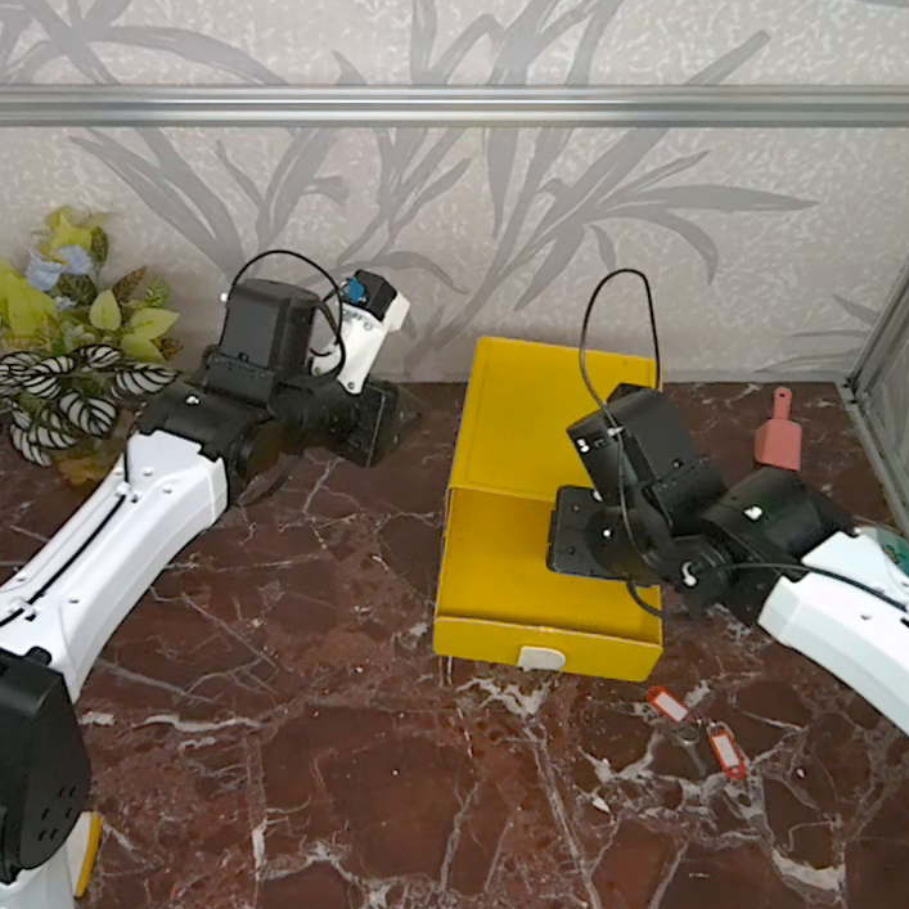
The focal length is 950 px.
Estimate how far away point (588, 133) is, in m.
1.016
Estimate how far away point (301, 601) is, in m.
1.026
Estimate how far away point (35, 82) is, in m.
0.954
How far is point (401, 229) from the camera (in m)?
1.108
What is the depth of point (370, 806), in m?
0.885
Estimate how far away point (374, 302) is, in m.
0.741
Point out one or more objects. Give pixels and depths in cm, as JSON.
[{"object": "pink plastic scoop", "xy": [778, 441], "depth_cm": 115.1}]
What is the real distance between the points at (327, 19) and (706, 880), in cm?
87.6
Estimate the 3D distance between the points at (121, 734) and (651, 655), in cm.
51.0
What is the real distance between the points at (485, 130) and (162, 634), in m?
0.638
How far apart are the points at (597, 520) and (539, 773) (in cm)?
33.1
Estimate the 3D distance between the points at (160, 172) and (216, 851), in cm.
70.0
